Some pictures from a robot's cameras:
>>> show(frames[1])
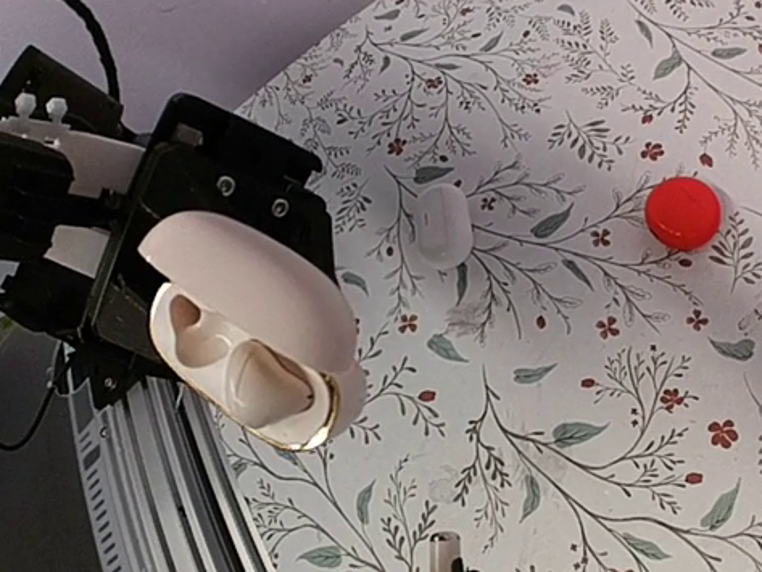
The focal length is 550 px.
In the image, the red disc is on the right.
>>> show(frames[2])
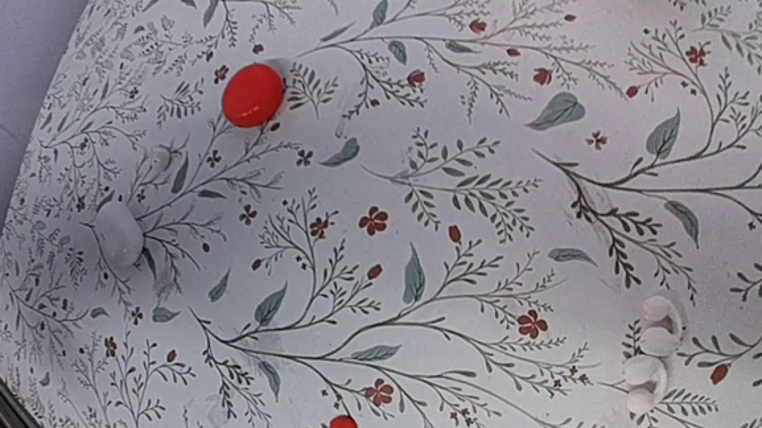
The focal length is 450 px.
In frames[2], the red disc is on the left.
